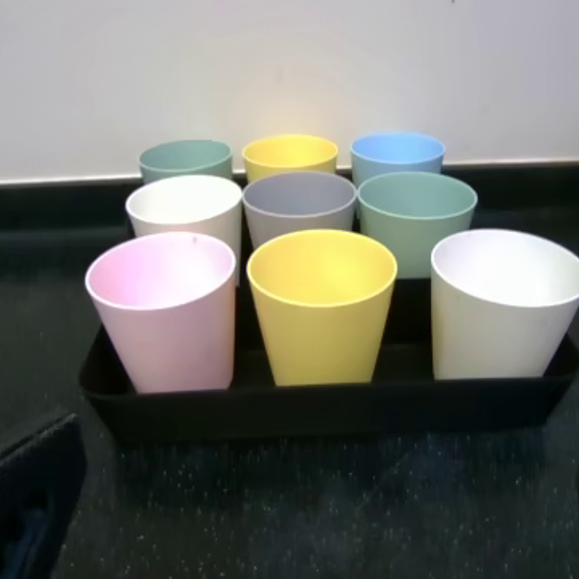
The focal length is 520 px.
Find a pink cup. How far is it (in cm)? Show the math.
Pixel: (160, 279)
Edges: (160, 234), (160, 391)
Size in the image = 391 − 234 = 157 px
Physical size ≈ 8.7 cm
Distance from the camera = focal length × physical size / size in the image = 520 × 8.7 / 157 = 28.8 cm
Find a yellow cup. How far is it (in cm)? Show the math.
Pixel: (320, 271)
Edges: (322, 230), (322, 383)
Size in the image = 383 − 230 = 153 px
Physical size ≈ 8.6 cm
Distance from the camera = focal length × physical size / size in the image = 520 × 8.6 / 153 = 29.2 cm
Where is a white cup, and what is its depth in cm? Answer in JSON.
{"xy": [510, 282], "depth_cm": 29.6}
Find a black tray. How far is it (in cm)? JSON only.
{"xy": [409, 402], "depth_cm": 26.6}
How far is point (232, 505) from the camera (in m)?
0.254
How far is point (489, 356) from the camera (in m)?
0.260
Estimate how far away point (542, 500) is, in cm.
25.2
